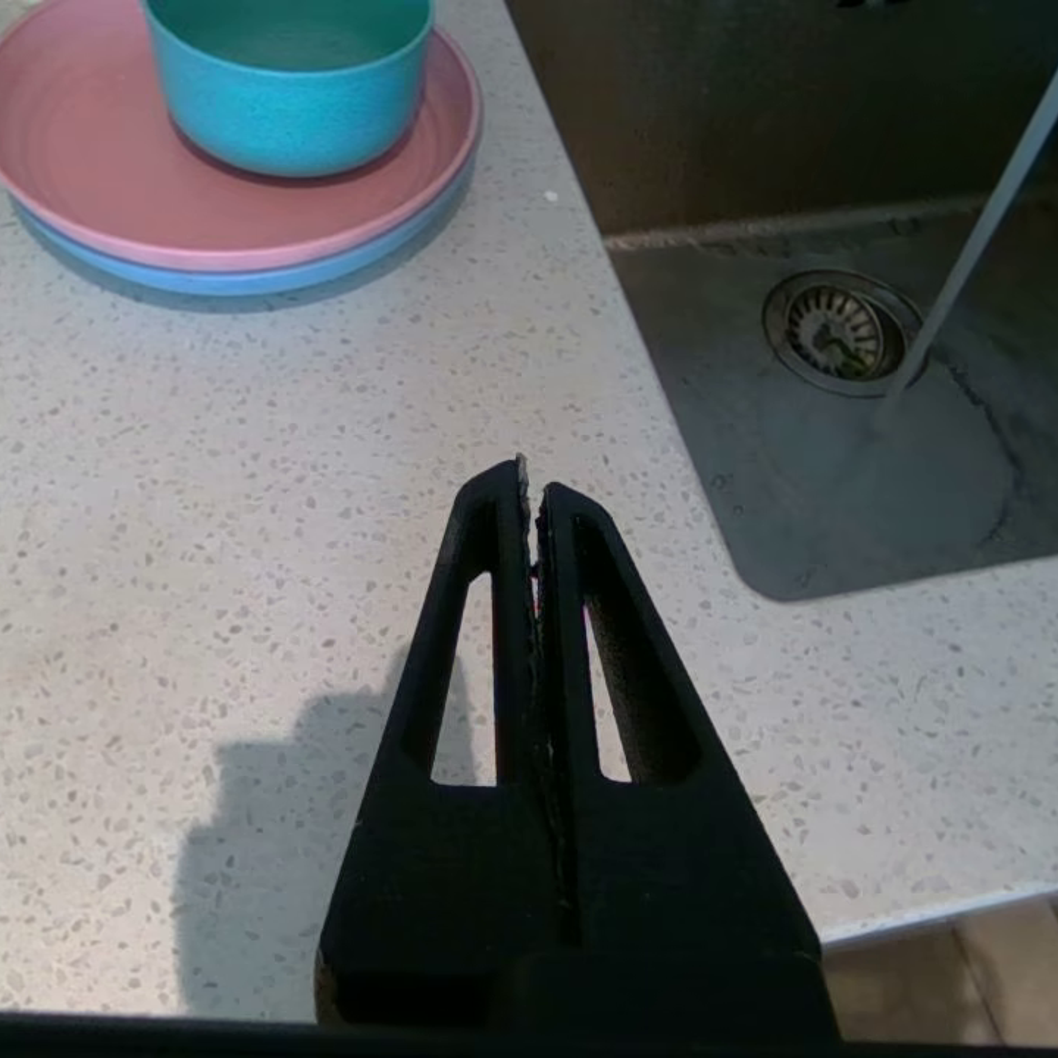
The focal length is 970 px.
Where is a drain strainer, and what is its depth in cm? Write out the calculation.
Location: (842, 321)
Endpoints: (769, 295), (903, 362)
Span in the image = sqrt((903 - 769)^2 + (362 - 295)^2) = 150 px
True span: about 9.8 cm
Distance = focal length * true span / span in the image = 970 * 9.8 / 150 = 63.4 cm
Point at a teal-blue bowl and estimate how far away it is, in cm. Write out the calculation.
Location: (281, 112)
Endpoints: (162, 88), (419, 88)
Span in the image = 419 - 162 = 257 px
True span: about 9.3 cm
Distance = focal length * true span / span in the image = 970 * 9.3 / 257 = 35.1 cm
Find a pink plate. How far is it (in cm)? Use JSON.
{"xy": [91, 156], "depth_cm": 36.0}
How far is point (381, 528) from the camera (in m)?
0.29
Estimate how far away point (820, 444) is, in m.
0.60
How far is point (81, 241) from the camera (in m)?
0.32
